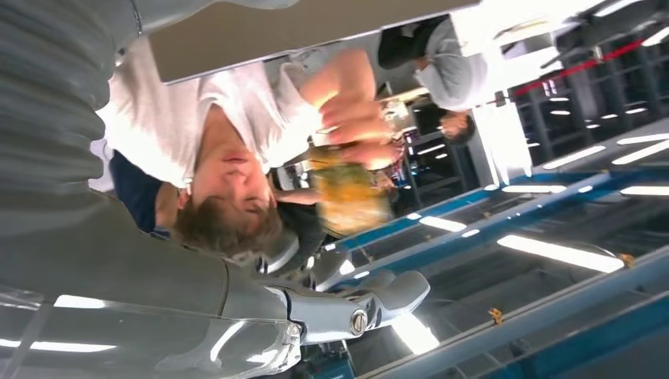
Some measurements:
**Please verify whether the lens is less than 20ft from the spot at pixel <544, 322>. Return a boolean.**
true

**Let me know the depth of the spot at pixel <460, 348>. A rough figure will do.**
approximately 10ft

